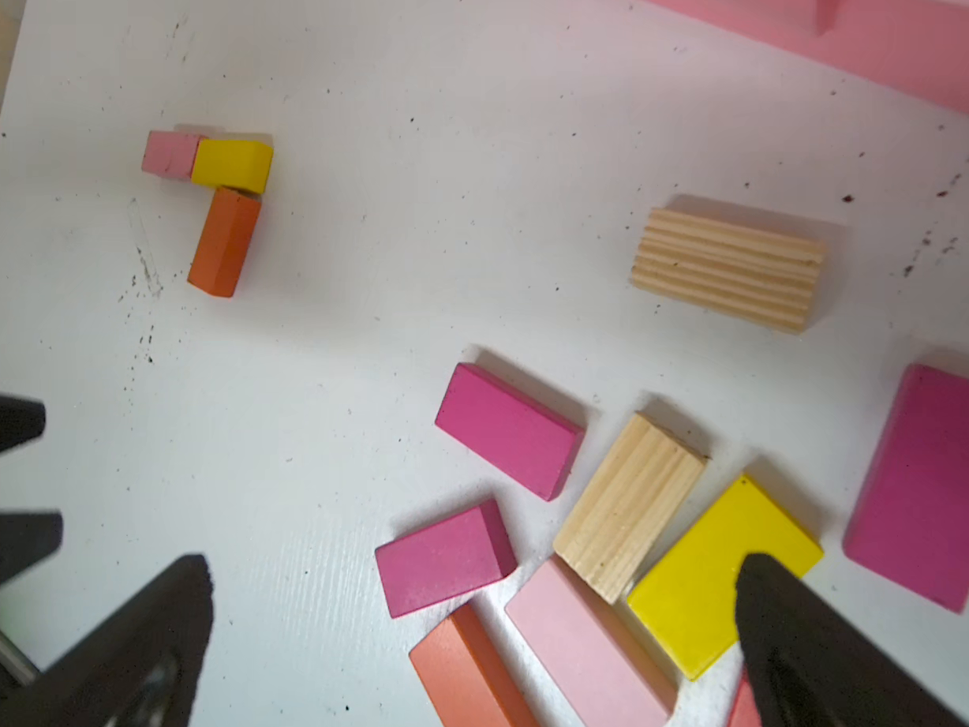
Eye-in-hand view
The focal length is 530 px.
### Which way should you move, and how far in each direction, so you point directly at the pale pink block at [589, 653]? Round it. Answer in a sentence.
To line the gripper up with the pale pink block at [589, 653], it should move 0.04 m right and 0.11 m down.

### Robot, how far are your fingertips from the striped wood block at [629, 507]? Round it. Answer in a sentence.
The striped wood block at [629, 507] sits 0.12 m from the gripper's fingertips.

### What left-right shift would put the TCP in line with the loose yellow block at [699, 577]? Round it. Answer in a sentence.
The sideways correction needed to align the end effector with the loose yellow block at [699, 577] is 0.08 m right.

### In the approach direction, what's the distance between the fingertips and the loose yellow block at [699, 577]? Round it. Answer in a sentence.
The gripper's remaining advance to be level with the loose yellow block at [699, 577] is 0.06 m.

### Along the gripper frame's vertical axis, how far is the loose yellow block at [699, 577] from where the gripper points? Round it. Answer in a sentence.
For the arm to point straight at the loose yellow block at [699, 577], its up/down shift in the gripper's frame is 0.08 m down.

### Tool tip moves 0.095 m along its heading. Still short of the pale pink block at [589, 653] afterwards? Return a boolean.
false

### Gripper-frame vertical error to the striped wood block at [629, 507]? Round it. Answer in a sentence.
The gripper's vertical error to the striped wood block at [629, 507], expressed in its own frame, is 0.07 m down.

